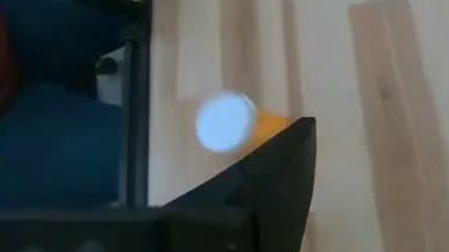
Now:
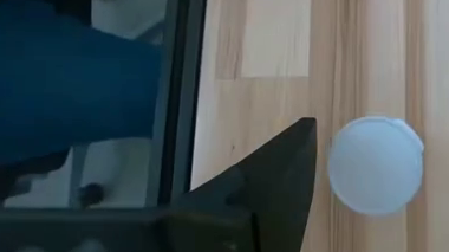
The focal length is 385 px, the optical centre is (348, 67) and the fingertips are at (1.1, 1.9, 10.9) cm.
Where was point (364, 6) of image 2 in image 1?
[256, 35]
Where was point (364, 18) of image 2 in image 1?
[257, 43]
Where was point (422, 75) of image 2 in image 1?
[298, 75]
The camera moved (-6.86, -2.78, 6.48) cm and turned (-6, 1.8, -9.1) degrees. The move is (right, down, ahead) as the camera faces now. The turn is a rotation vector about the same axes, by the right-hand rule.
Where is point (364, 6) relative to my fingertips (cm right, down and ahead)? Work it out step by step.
Same point in image 1: (256, 35)
Lens distortion: small
Without the rotation = (256, 35) rotated by (6, -1.8, 9.1) degrees = (251, -22)
Disparity in x = 251 − 364 = -113 px
Pixels from centre = 251 − 348 = -97 px
Depth = (focal length × move right − pixels from centre × move ahead) ÷ disparity = (385 × (-6.86) − (-97) × 6.48) ÷ (-113) = (-2641.1 − (-628.56)) ÷ (-113) = -2012.54 ÷ (-113) = 17.8 cm
Right of the camera = (x − centre x) × depth ÷ focal length = (364 − 348) × 17.8 ÷ 385 = 0.7 cm
Down from the camera = (y − centre y) × depth ÷ focal length = (6 − 67) × 17.8 ÷ 385 = -2.8 cm
From the fingertips = (right, down, depth) − fingertips = (0.7, -2.8, 17.8) − (1.1, 1.9, 10.9) = (-0.4, -4.7, 6.9) cm
Would the fingertips close on that exact spot? no
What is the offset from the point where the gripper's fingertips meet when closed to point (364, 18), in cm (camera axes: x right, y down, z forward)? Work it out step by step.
Same point in image 1: (257, 43)
Lens distortion: small
Without the rotation = (257, 43) rotated by (6, -1.8, 9.1) degrees = (251, -14)
Disparity in x = 251 − 364 = -113 px
Pixels from centre = 251 − 348 = -97 px
Depth = (focal length × move right − pixels from centre × move ahead) ÷ disparity = (385 × (-6.86) − (-97) × 6.48) ÷ (-113) = (-2641.1 − (-628.56)) ÷ (-113) = -2012.54 ÷ (-113) = 17.8 cm
Right of the camera = (x − centre x) × depth ÷ focal length = (364 − 348) × 17.8 ÷ 385 = 0.7 cm
Down from the camera = (y − centre y) × depth ÷ focal length = (18 − 67) × 17.8 ÷ 385 = -2.3 cm
From the fingertips = (right, down, depth) − fingertips = (0.7, -2.3, 17.8) − (1.1, 1.9, 10.9) = (-0.4, -4.2, 6.9) cm
Would the fingertips close on that exact spot? no
